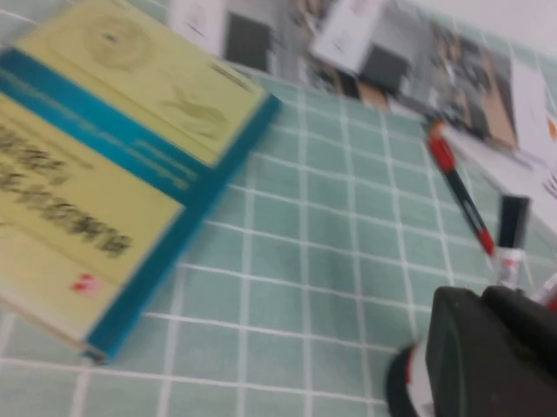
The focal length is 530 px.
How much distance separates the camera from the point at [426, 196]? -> Approximately 19.7 inches
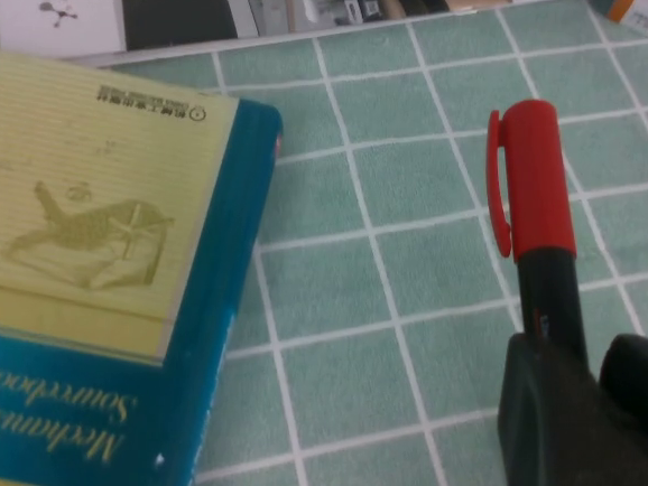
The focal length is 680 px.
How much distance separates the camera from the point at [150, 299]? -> Approximately 9.1 inches
